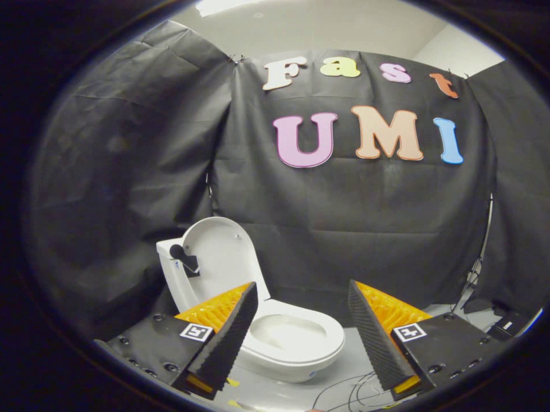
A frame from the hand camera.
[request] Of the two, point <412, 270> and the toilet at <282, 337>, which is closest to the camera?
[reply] toilet at <282, 337>
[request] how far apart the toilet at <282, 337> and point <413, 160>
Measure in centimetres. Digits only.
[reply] 99.1
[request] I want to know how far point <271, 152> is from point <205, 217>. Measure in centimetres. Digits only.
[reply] 49.4
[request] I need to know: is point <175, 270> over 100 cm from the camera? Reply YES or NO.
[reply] NO
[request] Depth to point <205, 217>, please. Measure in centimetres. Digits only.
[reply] 91.7
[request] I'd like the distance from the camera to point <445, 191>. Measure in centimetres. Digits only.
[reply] 60.1
